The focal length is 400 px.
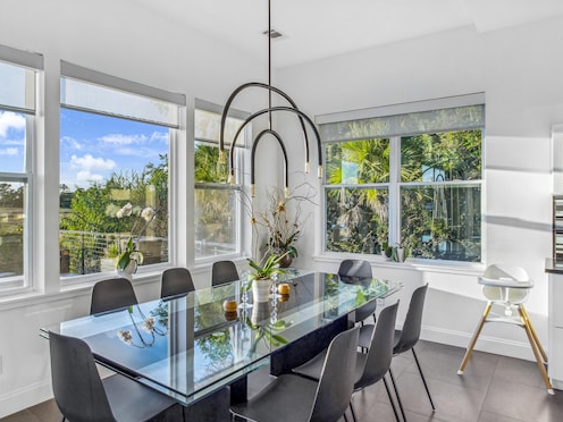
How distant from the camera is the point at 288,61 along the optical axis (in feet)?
16.2

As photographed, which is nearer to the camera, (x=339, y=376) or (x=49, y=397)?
(x=339, y=376)

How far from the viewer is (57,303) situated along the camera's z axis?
2.87 metres

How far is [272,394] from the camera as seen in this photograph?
206 centimetres

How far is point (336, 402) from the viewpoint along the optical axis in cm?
175

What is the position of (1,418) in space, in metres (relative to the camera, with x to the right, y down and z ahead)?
(-1.85, 1.37, 2.57)

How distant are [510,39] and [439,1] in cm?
85

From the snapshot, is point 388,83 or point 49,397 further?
point 388,83

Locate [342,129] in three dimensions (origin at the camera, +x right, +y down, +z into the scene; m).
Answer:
(0.73, -0.99, 4.86)

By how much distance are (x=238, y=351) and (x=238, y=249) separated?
3.05m

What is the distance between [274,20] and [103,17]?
1547 mm

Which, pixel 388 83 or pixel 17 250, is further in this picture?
pixel 388 83

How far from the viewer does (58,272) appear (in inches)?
114

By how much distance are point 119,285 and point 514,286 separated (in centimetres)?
306

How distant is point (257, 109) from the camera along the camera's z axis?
16.3 feet

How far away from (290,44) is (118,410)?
387 centimetres

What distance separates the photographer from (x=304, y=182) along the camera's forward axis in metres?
5.09

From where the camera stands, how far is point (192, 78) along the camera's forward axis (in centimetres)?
398

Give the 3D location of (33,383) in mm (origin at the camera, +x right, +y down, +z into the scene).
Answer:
(-1754, 1223, 2750)

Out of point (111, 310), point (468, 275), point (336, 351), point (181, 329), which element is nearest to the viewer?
point (336, 351)

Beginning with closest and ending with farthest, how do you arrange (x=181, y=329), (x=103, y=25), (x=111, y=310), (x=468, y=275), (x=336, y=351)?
1. (x=336, y=351)
2. (x=181, y=329)
3. (x=111, y=310)
4. (x=103, y=25)
5. (x=468, y=275)

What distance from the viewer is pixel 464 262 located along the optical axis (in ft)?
13.8

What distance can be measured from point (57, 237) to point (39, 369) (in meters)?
0.94
